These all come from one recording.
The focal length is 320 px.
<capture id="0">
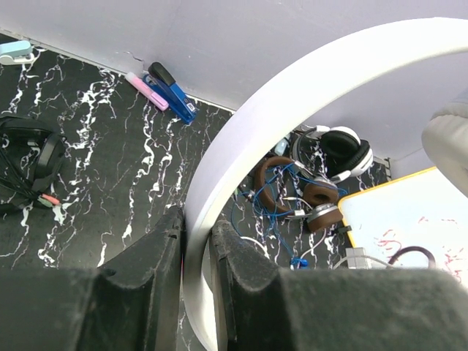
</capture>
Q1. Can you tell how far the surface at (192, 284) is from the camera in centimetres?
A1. 12.7

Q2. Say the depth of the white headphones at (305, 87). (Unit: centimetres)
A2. 9.7

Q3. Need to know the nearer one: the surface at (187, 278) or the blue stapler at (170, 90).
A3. surface at (187, 278)

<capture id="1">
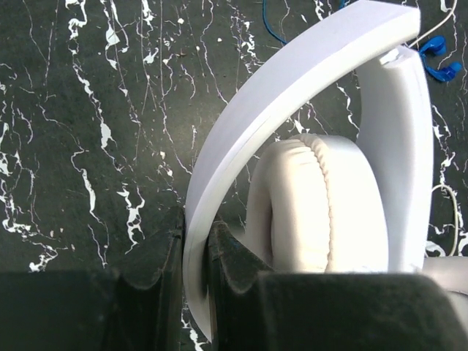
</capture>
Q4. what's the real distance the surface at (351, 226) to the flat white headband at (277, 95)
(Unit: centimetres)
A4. 4.4

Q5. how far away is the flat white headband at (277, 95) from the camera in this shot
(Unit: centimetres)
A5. 8.5

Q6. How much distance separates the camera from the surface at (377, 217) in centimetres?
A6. 9.9

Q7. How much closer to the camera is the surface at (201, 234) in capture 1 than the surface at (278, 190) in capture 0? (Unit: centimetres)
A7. 68.2

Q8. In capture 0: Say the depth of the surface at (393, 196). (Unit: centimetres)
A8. 78.2

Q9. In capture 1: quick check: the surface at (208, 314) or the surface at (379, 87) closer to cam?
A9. surface at (379, 87)

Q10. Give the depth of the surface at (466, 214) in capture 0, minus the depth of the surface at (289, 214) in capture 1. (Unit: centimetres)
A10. 62.3

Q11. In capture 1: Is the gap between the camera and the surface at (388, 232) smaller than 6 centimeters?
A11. No.

